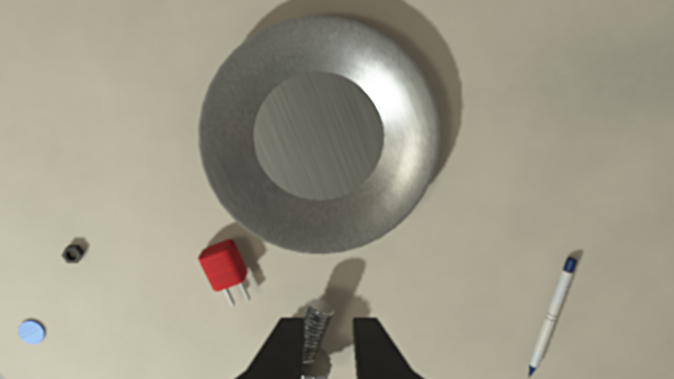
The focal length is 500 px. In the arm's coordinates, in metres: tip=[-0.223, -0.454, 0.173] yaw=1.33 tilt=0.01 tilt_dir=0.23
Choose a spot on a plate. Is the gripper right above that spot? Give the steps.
Plate: pixel (318, 135)
Spot straight below the gripper: (325, 132)
Offset right in the image ≈ -0.006 m
Offset up in the image ≈ -0.002 m
Image right, in the arm's axes = (cos(yaw), sin(yaw)) = (cos(1.33), sin(1.33)) = (0.238, 0.971)
Image up, in the arm's axes = (-sin(yaw), cos(yaw)) = (-0.971, 0.238)
Move = offset right * image right + offset up * image up = -0.006 * (0.238, 0.971) + (-0.002) * (-0.971, 0.238) = (0.001, -0.006) m
New position = tip + move = (-0.223, -0.454) + (0.001, -0.006) = (-0.222, -0.460) m
Distance to move = sqrt(0.001^2 + (-0.006)^2) = 0.006 m
Lined up (within 0.02 m)? 0.006 < 0.02, so yes
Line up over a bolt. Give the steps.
Bolt: pixel (313, 338)
Spot straight below the gripper: (325, 132)
Offset right in the image ≈ -0.012 m
Offset up in the image ≈ -0.146 m
Image right, in the arm's axes = (cos(yaw), sin(yaw)) = (cos(1.33), sin(1.33)) = (0.238, 0.971)
Image up, in the arm's axes = (-sin(yaw), cos(yaw)) = (-0.971, 0.238)
Move = offset right * image right + offset up * image up = -0.012 * (0.238, 0.971) + (-0.146) * (-0.971, 0.238) = (0.139, -0.046) m
New position = tip + move = (-0.223, -0.454) + (0.139, -0.046) = (-0.084, -0.500) m
Distance to move = sqrt(0.139^2 + (-0.046)^2) = 0.146 m
Lined up before moving (within 0.02 m)? 0.146 >= 0.02, so no
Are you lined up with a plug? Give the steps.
Plug: pixel (224, 268)
Spot straight below the gripper: (325, 132)
Offset right in the image ≈ -0.075 m
Offset up in the image ≈ -0.095 m
Image right, in the arm's axes = (cos(yaw), sin(yaw)) = (cos(1.33), sin(1.33)) = (0.238, 0.971)
Image up, in the arm's axes = (-sin(yaw), cos(yaw)) = (-0.971, 0.238)
Move = offset right * image right + offset up * image up = -0.075 * (0.238, 0.971) + (-0.095) * (-0.971, 0.238) = (0.074, -0.095) m
New position = tip + move = (-0.223, -0.454) + (0.074, -0.095) = (-0.149, -0.549) m
Distance to move = sqrt(0.074^2 + (-0.095)^2) = 0.120 m
Lined up (within 0.02 m)? 0.120 >= 0.02, so no
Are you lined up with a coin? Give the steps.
Coin: pixel (31, 331)
Spot straight below the gripper: (325, 132)
Offset right in the image ≈ -0.236 m
Offset up in the image ≈ -0.157 m
Image right, in the arm's axes = (cos(yaw), sin(yaw)) = (cos(1.33), sin(1.33)) = (0.238, 0.971)
Image up, in the arm's axes = (-sin(yaw), cos(yaw)) = (-0.971, 0.238)
Move = offset right * image right + offset up * image up = -0.236 * (0.238, 0.971) + (-0.157) * (-0.971, 0.238) = (0.096, -0.267) m
New position = tip + move = (-0.223, -0.454) + (0.096, -0.267) = (-0.127, -0.721) m
Distance to move = sqrt(0.096^2 + (-0.267)^2) = 0.284 m
Lined up (within 0.02 m)? 0.284 >= 0.02, so no
